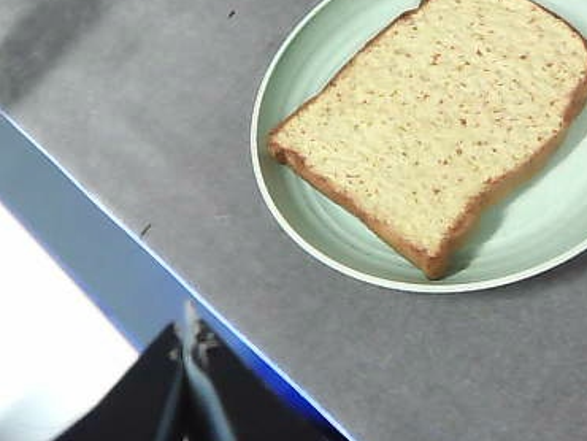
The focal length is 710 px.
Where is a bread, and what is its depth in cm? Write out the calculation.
Pixel: (467, 92)
Endpoints: (350, 210), (536, 4)
Size in pixels = sqrt((536 - 350)^2 + (210 - 4)^2) = 278 px
Actual size: about 14.1 cm
Distance = focal length * actual size / size in pixels = 710 * 14.1 / 278 = 36.0 cm
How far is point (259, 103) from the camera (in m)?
0.402
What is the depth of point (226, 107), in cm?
44.3
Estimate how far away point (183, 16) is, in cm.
49.2
